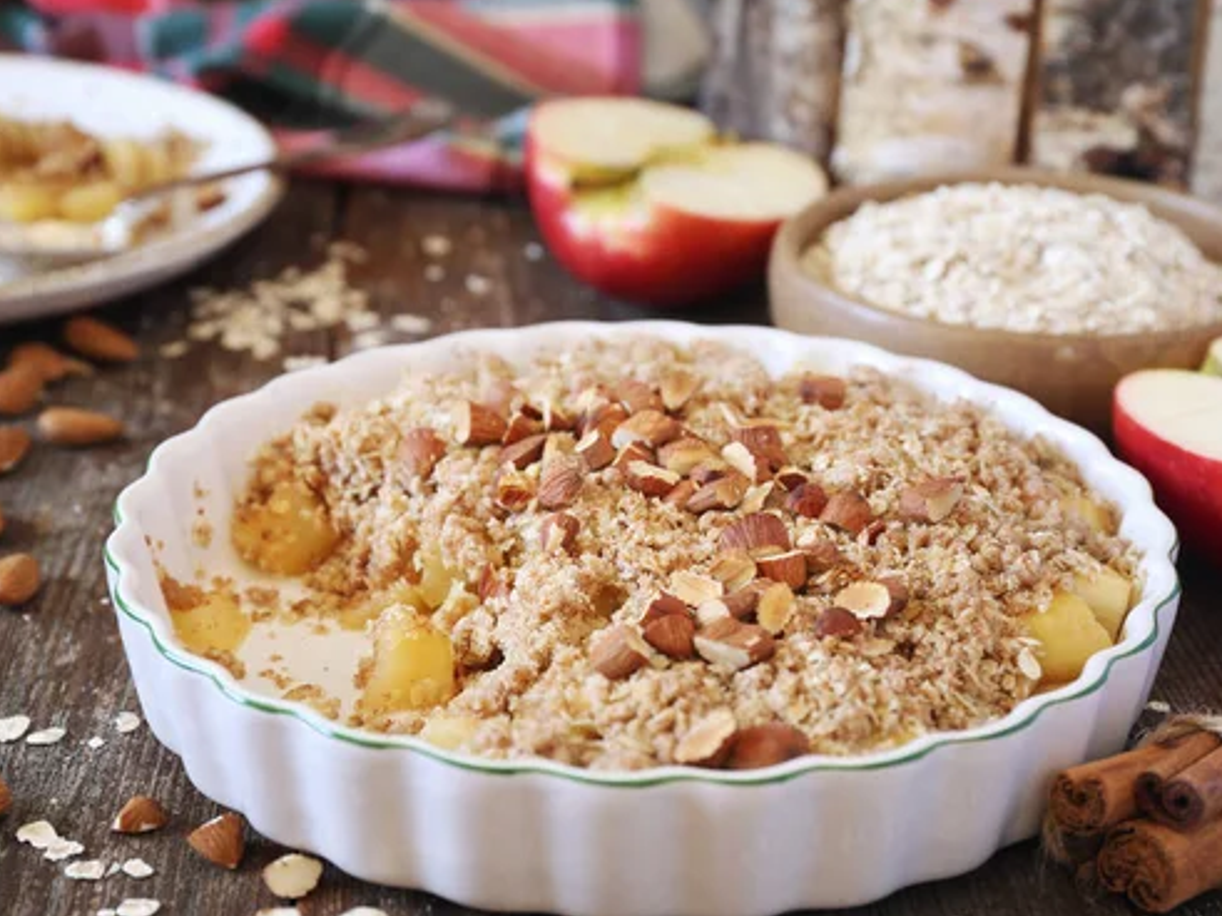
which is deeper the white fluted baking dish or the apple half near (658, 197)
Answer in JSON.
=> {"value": "apple half"}
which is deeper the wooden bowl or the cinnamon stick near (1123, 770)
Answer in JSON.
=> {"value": "wooden bowl"}
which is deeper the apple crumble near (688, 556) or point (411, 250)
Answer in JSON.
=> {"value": "point (411, 250)"}
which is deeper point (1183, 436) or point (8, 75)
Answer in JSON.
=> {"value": "point (8, 75)"}
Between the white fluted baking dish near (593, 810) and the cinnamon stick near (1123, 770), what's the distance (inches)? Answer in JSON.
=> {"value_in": 4.5}
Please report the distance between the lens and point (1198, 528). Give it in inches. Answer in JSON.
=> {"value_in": 25.5}
